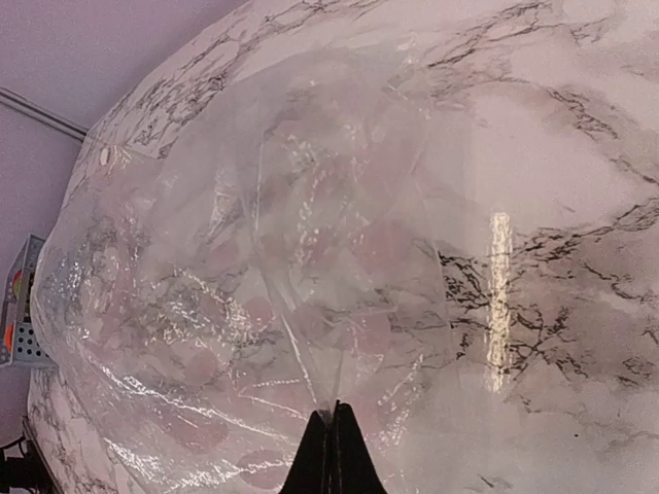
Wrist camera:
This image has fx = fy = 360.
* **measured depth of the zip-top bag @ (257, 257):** 8.4 inches.
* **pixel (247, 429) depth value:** 7.2 inches.
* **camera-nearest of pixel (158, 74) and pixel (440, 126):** Pixel (440, 126).
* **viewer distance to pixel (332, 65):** 9.1 inches.
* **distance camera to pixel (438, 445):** 5.1 inches.
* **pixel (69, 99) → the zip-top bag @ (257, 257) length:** 29.5 inches.
